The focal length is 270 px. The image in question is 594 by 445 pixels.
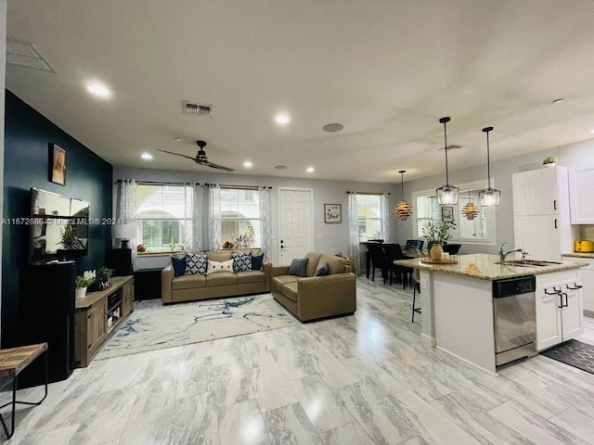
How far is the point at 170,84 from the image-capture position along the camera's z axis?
2439 mm

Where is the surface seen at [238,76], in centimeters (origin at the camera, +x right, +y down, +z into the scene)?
(-50, -126, 231)

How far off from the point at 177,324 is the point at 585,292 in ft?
19.1

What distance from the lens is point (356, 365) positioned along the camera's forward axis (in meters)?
2.64

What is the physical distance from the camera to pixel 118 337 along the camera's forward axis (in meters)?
3.34

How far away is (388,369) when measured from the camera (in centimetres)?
256

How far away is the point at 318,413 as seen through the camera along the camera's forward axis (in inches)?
79.5

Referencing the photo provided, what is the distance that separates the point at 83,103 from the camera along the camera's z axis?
274 centimetres

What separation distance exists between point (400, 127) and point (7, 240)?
171 inches

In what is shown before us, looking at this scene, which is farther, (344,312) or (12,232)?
(344,312)

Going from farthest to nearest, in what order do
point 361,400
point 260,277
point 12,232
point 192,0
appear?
point 260,277 > point 12,232 > point 361,400 > point 192,0

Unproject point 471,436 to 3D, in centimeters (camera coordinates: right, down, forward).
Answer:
(116, 142, 179)

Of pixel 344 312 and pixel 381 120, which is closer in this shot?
pixel 381 120

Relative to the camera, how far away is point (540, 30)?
1844 millimetres

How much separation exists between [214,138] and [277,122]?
1.07 meters

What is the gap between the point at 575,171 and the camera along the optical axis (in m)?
4.09

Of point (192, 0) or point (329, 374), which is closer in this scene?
point (192, 0)

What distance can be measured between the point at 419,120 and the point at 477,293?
2.05m

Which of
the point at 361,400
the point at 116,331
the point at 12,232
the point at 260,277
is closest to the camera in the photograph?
the point at 361,400

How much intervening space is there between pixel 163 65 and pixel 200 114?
83 cm

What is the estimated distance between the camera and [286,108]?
2.89 metres

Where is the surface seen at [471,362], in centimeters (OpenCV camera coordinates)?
(169, 136, 260)

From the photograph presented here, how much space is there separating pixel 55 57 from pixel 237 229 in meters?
4.37
